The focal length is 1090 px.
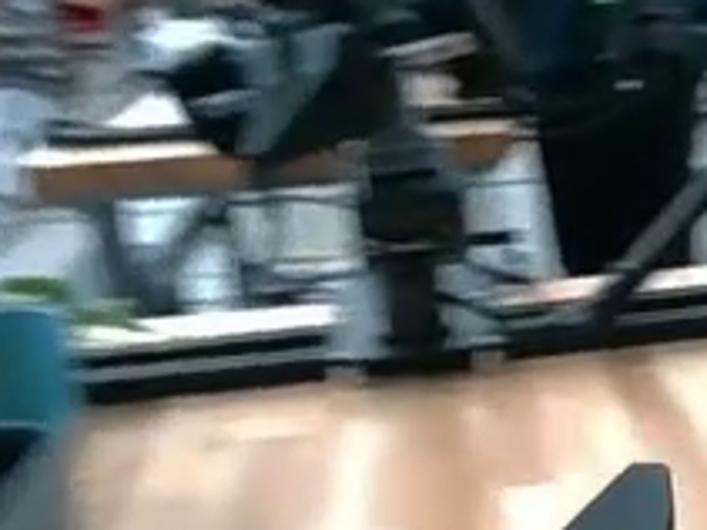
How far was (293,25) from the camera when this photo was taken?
22.99 inches

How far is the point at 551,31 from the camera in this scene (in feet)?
6.284

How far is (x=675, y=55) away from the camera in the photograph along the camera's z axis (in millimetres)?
1853

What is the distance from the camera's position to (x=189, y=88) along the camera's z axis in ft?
2.051

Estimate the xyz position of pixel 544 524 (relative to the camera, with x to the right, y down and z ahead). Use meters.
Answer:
(0.107, 0.148, 0.606)

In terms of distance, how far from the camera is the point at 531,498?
638 mm

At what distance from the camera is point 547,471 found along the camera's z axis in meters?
0.667

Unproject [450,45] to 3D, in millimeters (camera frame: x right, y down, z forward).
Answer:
(50, -109, 557)

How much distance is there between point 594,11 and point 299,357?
4.009 ft

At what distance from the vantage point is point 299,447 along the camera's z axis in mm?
750

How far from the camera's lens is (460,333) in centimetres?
85.1

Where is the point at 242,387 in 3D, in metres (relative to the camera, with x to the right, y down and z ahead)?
(-0.078, 0.093, 0.864)

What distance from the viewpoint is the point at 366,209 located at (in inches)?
32.13

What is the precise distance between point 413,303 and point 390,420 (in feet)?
0.356
